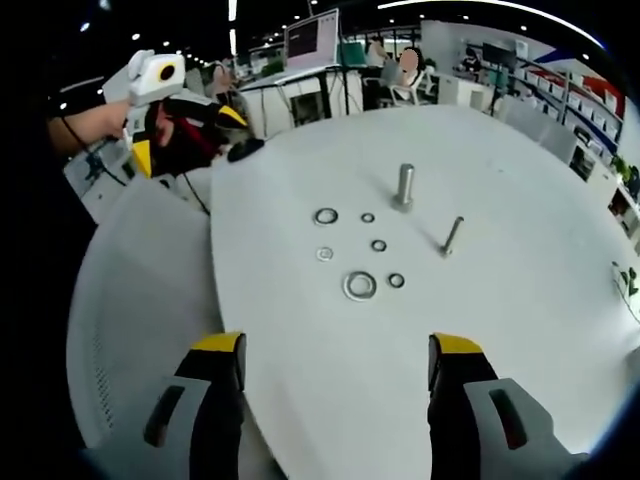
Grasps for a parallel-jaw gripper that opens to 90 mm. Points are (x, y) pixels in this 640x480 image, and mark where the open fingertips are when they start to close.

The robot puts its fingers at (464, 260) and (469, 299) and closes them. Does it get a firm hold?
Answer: No

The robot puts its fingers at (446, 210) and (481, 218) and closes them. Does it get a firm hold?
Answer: No

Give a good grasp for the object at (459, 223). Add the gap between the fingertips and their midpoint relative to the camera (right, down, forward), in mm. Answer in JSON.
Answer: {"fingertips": [[450, 224], [455, 254]], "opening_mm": 46, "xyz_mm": [141, -7, 210]}

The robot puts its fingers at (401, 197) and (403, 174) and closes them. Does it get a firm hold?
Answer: Yes

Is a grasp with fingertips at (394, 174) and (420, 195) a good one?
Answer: Yes

